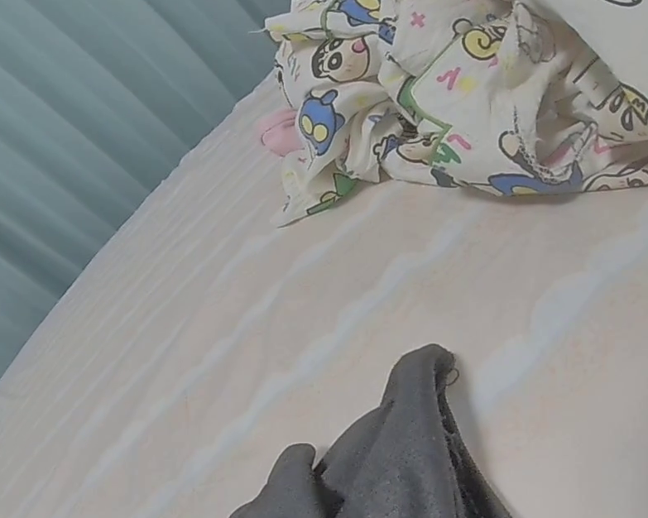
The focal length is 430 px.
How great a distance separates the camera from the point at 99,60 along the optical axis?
124.6 centimetres

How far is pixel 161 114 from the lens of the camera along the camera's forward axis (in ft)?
4.48

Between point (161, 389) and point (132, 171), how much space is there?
1.28 meters

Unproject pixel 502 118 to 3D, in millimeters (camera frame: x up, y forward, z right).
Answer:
(60, 174, 72)

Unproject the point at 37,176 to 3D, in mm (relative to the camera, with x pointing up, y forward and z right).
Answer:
(319, 1278, -916)

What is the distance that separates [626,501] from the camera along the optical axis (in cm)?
8.2

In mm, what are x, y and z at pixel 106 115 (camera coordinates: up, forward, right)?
(487, 1305, -673)

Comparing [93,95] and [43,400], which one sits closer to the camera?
[43,400]

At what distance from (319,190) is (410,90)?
0.327 ft

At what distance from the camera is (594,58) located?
0.540 ft

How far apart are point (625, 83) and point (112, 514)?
325mm

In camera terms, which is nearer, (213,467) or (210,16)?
(213,467)

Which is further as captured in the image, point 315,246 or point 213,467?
point 315,246

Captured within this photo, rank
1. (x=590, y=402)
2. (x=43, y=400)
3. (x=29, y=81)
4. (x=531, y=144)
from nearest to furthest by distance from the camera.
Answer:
(x=590, y=402) → (x=531, y=144) → (x=43, y=400) → (x=29, y=81)

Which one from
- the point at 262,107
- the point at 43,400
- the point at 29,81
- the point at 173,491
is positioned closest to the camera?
the point at 173,491

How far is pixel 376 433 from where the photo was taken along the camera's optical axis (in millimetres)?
123

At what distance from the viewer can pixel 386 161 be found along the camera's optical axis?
0.27 meters

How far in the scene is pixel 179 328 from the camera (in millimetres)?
330

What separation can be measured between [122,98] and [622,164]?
1.45m

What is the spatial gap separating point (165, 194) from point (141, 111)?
0.58 metres

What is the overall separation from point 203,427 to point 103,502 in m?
0.10

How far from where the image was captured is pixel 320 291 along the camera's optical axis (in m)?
0.23

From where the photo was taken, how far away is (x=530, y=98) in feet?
0.57
